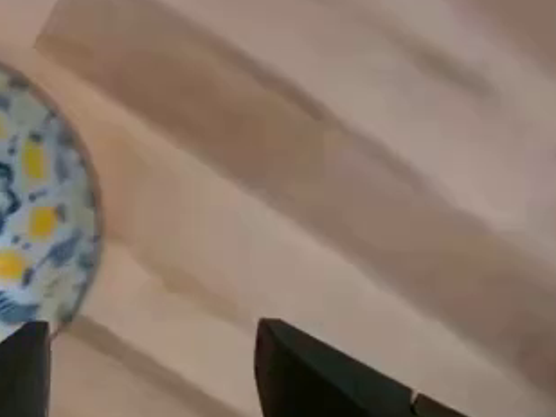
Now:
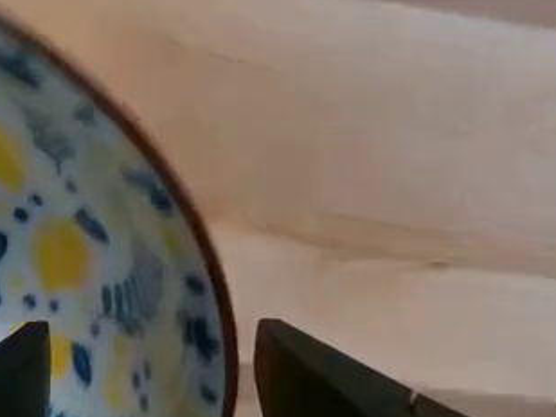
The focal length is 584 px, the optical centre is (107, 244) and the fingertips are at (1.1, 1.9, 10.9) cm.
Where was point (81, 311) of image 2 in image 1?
[39, 251]
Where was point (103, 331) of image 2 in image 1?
[46, 263]
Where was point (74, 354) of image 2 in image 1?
[26, 272]
